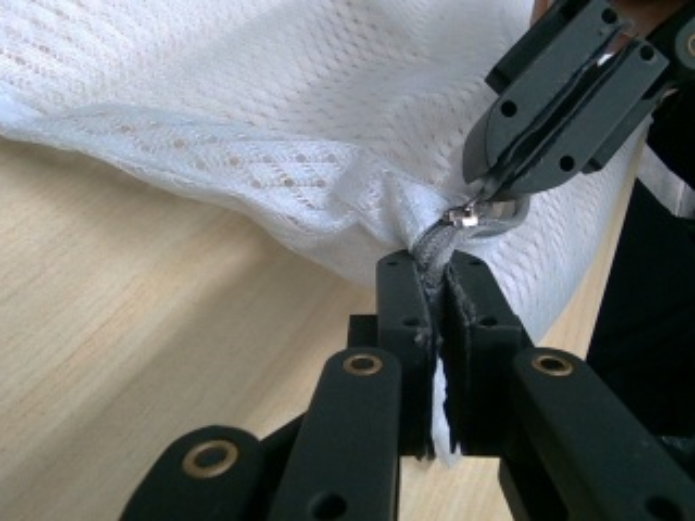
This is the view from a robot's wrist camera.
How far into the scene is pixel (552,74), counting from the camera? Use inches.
3.0 in
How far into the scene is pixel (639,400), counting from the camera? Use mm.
322 mm
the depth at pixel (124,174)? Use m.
0.138 m
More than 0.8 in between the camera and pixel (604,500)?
Yes
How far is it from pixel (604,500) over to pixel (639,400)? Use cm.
34.3 cm
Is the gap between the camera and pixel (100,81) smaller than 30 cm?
Yes
